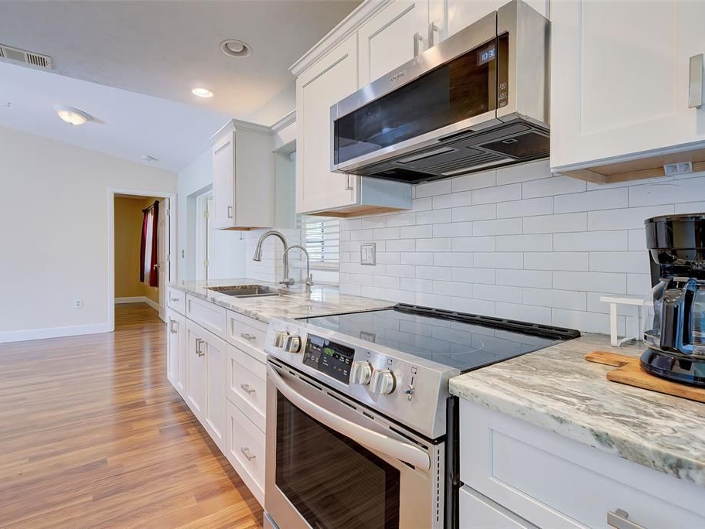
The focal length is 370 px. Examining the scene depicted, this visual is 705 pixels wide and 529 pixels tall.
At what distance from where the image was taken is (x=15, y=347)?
429 cm

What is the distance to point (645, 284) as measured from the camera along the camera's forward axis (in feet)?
3.50

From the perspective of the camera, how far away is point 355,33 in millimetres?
1593

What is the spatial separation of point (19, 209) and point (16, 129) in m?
1.00

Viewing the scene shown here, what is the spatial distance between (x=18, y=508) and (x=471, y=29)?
264 cm

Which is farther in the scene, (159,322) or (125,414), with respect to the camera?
(159,322)

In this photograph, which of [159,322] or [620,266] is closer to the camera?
[620,266]

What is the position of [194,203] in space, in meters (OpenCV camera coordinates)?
(-2.39, -0.92, 5.48)

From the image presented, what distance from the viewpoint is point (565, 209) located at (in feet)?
4.03

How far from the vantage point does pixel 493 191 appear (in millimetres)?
1424

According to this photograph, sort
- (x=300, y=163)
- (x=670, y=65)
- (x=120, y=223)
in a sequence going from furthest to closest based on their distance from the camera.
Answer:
(x=120, y=223) → (x=300, y=163) → (x=670, y=65)

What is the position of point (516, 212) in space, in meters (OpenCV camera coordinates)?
(0.59, -0.19, 1.35)

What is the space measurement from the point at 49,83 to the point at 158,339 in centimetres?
305

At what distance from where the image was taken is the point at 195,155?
4782 mm

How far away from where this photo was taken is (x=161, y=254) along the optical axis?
6.15 meters

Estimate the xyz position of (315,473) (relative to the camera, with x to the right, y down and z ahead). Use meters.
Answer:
(-0.12, 0.67, 1.17)

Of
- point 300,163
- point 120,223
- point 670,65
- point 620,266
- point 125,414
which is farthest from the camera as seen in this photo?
point 120,223

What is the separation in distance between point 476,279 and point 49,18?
2.52 metres

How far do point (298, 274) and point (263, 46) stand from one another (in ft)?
4.98

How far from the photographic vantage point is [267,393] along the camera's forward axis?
1417 mm

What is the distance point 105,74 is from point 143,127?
5.57 feet

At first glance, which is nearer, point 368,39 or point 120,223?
point 368,39

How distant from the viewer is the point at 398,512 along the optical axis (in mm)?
856
